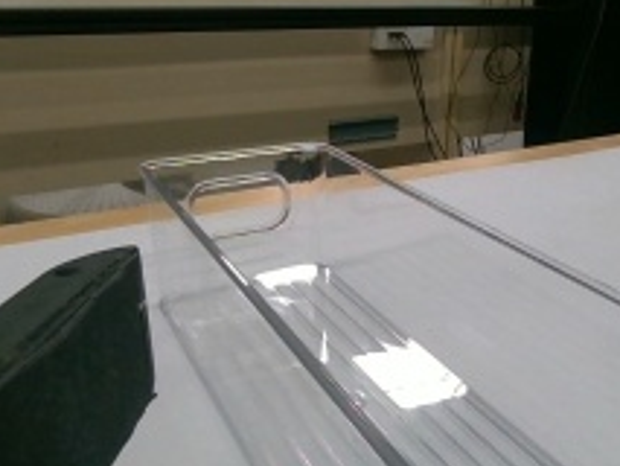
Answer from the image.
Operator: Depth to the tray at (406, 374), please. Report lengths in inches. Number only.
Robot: 10.5
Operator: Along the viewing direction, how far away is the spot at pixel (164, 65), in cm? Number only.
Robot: 143.3
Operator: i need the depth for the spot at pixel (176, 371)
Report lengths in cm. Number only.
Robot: 29.1
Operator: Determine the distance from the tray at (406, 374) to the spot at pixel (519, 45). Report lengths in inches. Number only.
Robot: 68.8
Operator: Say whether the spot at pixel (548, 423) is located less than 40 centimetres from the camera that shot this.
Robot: Yes
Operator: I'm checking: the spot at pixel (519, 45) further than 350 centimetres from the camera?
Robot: No
